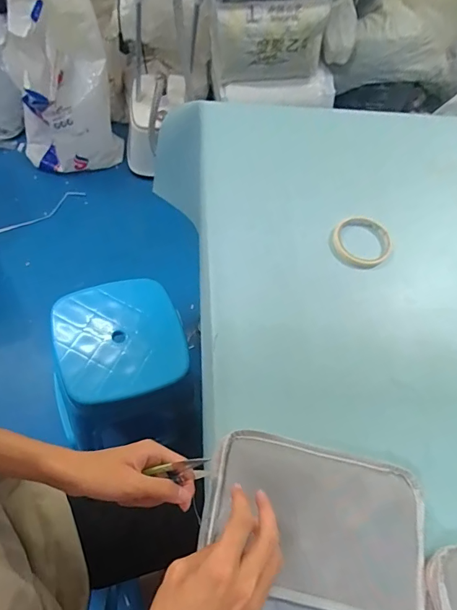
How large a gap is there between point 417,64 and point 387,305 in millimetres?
1369

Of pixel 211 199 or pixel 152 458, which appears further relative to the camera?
pixel 211 199

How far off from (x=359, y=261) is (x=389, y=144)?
0.25 meters

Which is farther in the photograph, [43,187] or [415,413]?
[43,187]

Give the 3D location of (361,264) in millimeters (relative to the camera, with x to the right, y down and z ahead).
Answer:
(194, -55, 685)

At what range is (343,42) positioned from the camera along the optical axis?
1.54 meters

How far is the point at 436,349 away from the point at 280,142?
15.82 inches

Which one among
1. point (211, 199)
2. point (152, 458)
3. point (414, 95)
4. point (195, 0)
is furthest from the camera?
point (414, 95)

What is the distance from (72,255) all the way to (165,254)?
35.2cm

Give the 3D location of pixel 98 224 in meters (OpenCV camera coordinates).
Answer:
(-0.483, -0.286, 1.482)

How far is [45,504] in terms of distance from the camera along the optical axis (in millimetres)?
524

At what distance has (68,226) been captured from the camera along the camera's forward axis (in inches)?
60.30

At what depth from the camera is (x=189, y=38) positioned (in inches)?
61.24

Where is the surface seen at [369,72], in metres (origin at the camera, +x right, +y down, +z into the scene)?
(0.463, -0.794, 1.643)

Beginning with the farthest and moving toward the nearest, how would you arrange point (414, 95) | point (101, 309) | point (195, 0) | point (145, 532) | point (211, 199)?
point (414, 95) → point (195, 0) → point (101, 309) → point (211, 199) → point (145, 532)

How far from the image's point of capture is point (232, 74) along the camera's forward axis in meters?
1.48

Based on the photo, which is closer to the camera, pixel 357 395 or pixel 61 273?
pixel 357 395

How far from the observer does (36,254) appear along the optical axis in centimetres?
144.5

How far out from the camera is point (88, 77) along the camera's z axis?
4.790 ft

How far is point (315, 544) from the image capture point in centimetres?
43.0

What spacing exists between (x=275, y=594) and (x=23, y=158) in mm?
1829

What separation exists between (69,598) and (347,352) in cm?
51.2

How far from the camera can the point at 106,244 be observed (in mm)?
1450
